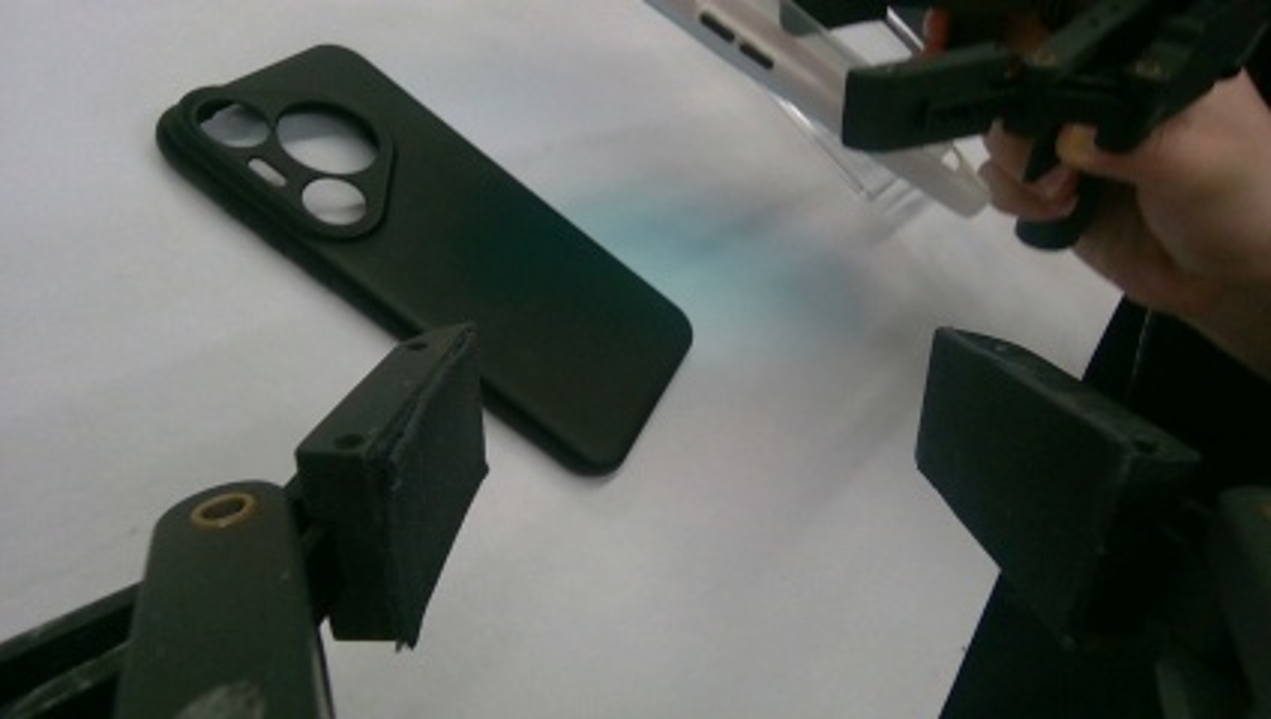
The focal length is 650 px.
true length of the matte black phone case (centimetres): 16.2
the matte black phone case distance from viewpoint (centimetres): 20.4
